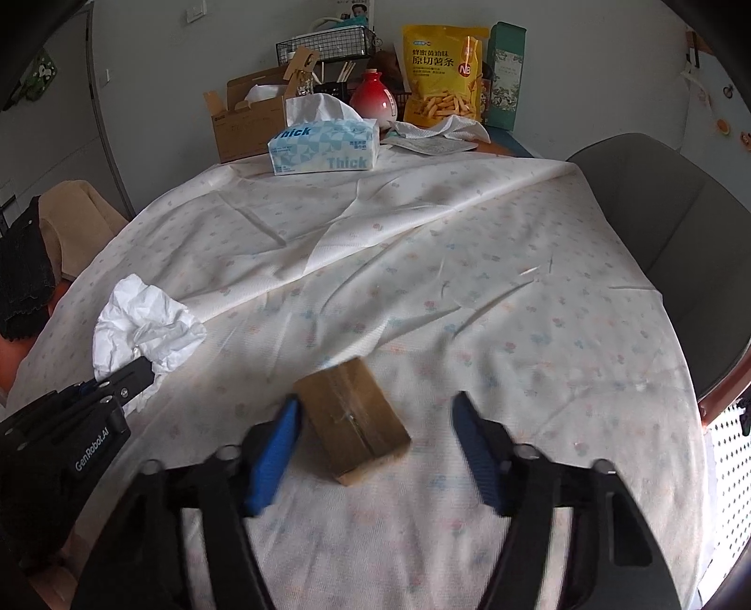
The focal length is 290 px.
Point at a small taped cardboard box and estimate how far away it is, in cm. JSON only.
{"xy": [352, 423], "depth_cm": 10.5}
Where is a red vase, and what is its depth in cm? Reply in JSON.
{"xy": [373, 99], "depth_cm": 45.3}
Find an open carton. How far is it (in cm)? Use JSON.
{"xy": [244, 127], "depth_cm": 41.0}
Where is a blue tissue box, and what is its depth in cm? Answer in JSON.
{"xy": [324, 146], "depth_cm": 30.8}
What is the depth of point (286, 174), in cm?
34.8
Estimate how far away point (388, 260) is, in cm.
21.2
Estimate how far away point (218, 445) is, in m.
0.12
